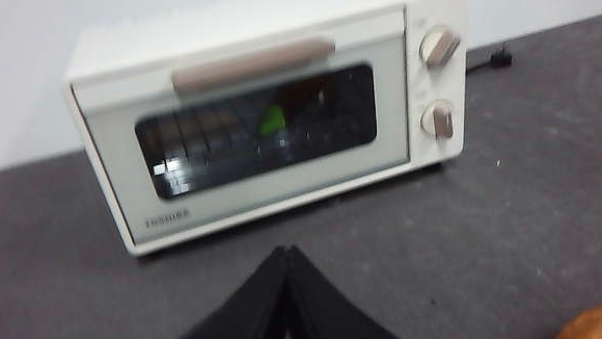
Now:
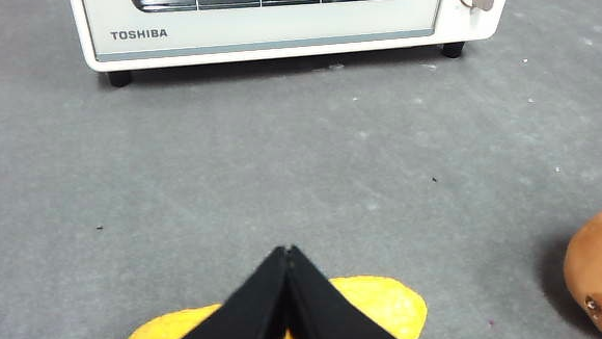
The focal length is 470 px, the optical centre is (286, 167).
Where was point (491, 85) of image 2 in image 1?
[471, 194]
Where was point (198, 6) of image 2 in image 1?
[211, 184]
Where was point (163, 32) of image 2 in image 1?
[185, 211]
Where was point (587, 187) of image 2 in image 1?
[568, 285]
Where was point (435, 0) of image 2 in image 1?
[404, 136]
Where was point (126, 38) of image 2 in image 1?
[156, 224]
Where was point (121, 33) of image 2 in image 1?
[152, 221]
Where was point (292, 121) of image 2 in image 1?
hidden
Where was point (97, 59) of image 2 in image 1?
[134, 244]
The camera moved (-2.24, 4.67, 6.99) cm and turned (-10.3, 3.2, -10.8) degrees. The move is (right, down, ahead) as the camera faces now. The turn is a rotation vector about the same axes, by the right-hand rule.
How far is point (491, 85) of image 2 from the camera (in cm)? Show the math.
In image 1: (471, 194)
Lens distortion: small
Without the rotation = (471, 194) rotated by (10.3, -3.2, 10.8) degrees = (441, 141)
Shift in y = 141 - 85 = 56 px
Pixels from centre = 141 - 167 = -26 px
Depth = (focal length × move down - pixels from centre × move ahead) / shift = (470 × 4.67 - (-26) × 6.99) / 56 = (2194.9 - (-181.74)) / 56 = 2376.64 / 56 = 42.4 cm
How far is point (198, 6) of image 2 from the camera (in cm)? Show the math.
In image 1: (211, 184)
Lens distortion: small
Without the rotation = (211, 184) rotated by (10.3, -3.2, 10.8) degrees = (189, 82)
Shift in y = 82 - 6 = 76 px
Pixels from centre = 82 - 167 = -85 px
Depth = (focal length × move down - pixels from centre × move ahead) / shift = (470 × 4.67 - (-85) × 6.99) / 76 = (2194.9 - (-594.15)) / 76 = 2789.05 / 76 = 36.7 cm
